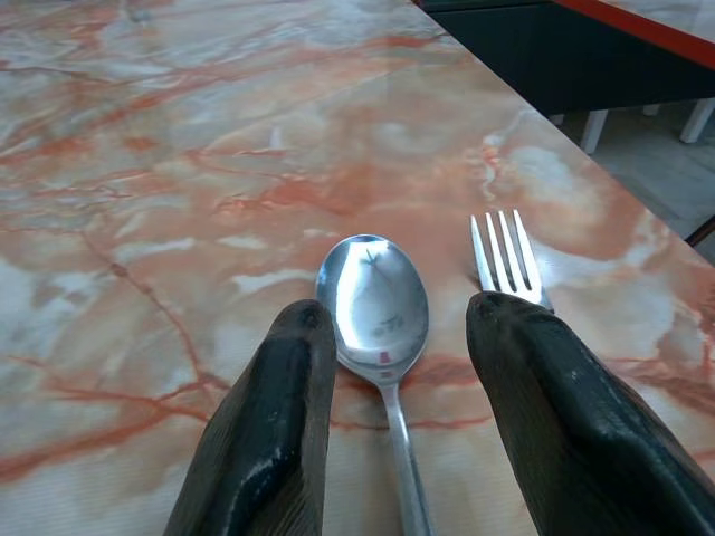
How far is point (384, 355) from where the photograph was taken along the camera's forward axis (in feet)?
0.48

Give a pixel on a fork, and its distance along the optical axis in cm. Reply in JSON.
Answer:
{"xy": [518, 281], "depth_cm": 17.6}

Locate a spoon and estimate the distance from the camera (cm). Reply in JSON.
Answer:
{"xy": [374, 299], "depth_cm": 15.6}

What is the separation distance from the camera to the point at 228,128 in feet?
0.99

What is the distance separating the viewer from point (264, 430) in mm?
61

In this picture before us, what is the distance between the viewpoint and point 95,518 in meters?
0.12

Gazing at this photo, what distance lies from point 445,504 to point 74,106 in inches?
14.85

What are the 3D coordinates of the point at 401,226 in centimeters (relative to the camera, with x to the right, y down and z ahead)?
(2.0, -1.7, 20.9)

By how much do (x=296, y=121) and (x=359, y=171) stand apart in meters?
0.08

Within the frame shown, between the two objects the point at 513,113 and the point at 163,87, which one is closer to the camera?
the point at 513,113

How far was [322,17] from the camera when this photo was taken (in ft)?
1.66

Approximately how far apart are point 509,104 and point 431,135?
0.227 ft

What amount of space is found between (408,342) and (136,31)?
1.734ft

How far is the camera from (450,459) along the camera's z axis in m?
0.13

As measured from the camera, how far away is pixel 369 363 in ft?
0.47

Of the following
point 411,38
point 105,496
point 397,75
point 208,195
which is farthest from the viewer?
point 411,38

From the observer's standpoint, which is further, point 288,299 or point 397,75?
point 397,75

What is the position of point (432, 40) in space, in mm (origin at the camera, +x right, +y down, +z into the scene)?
(70, -206, 418)

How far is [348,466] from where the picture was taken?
126 millimetres
